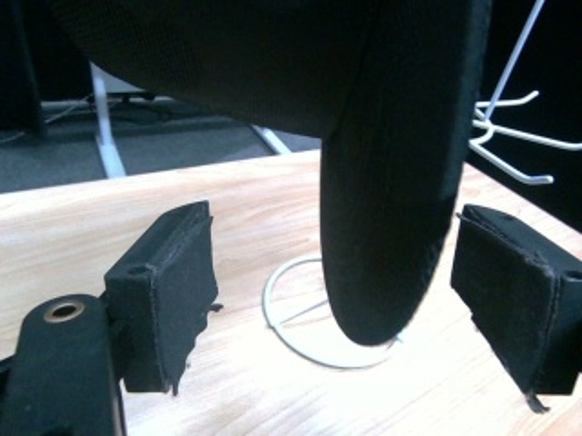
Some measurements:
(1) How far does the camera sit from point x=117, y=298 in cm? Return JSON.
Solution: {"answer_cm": 7}
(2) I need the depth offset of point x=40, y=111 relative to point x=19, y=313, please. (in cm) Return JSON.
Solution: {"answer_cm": 106}
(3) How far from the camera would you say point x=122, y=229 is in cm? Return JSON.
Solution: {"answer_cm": 42}
